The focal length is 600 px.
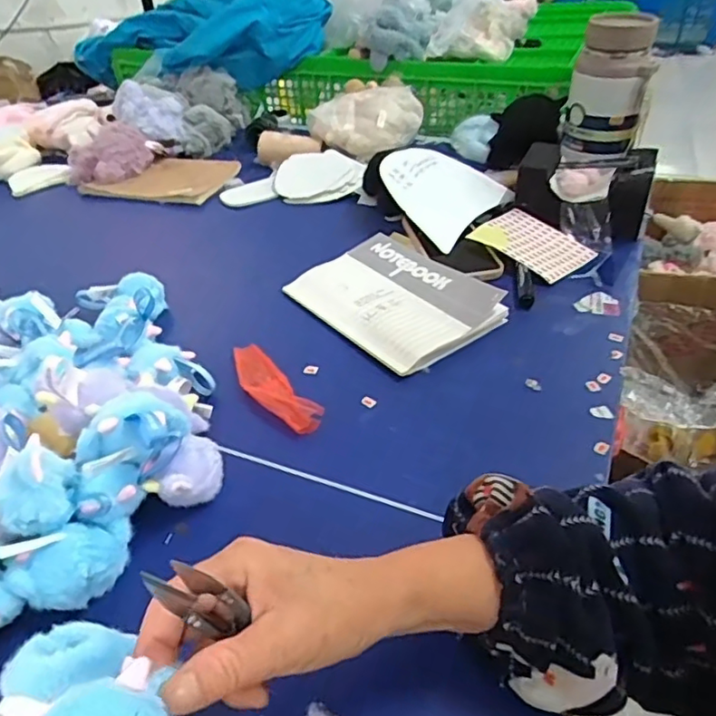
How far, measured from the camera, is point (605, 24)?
0.738 m

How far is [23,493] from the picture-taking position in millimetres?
364

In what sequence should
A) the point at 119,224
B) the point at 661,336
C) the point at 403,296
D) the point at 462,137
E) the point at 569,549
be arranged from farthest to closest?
the point at 661,336 → the point at 462,137 → the point at 119,224 → the point at 403,296 → the point at 569,549

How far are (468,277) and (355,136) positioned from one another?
39.3 cm

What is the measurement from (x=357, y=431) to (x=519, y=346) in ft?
0.608

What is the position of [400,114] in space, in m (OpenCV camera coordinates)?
(0.065, -0.375, 0.920)

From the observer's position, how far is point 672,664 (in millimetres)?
319

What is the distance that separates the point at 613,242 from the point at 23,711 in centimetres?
69.1

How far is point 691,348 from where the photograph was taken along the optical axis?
103.0 centimetres

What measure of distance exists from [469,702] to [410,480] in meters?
0.157

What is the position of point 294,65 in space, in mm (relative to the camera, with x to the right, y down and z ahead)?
(-115, -527, 1078)

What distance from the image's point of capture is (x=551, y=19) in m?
1.220

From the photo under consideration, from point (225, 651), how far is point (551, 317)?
1.498 ft

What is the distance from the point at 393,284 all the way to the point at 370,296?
0.033 metres

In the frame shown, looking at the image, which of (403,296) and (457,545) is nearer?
(457,545)

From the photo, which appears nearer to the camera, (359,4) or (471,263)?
(471,263)

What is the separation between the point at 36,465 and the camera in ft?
1.204

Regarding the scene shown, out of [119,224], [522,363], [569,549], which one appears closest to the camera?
[569,549]

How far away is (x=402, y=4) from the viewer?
97.2 centimetres

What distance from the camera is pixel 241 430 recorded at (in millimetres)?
490

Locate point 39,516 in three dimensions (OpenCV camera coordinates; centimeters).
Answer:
(-19.7, 9.8, 37.0)

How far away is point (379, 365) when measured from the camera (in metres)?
0.544

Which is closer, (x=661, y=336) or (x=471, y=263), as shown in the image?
(x=471, y=263)
